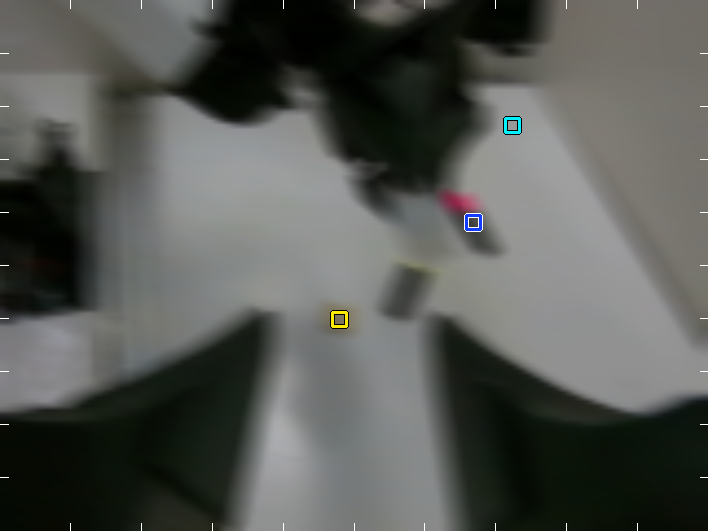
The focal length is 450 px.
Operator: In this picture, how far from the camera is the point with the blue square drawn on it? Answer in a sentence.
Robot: It's roughly 63.9 cm from the lens.
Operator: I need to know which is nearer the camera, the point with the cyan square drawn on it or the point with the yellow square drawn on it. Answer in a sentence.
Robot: The closer one is the point with the yellow square drawn on it.
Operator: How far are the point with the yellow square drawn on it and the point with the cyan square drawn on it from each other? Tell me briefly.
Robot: About 50.2 cm, straight-line.
